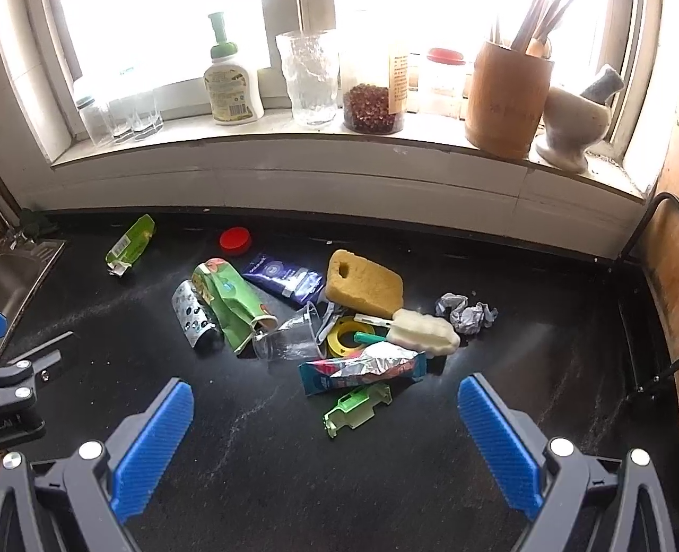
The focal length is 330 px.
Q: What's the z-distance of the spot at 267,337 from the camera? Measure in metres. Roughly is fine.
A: 0.37 metres
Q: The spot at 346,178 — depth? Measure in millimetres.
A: 417 millimetres
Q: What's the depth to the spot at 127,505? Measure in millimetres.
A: 55 millimetres
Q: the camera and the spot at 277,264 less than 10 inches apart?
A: No
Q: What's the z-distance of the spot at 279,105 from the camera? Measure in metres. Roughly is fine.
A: 0.43 metres
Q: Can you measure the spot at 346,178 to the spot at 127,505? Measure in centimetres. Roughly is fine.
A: 41 centimetres
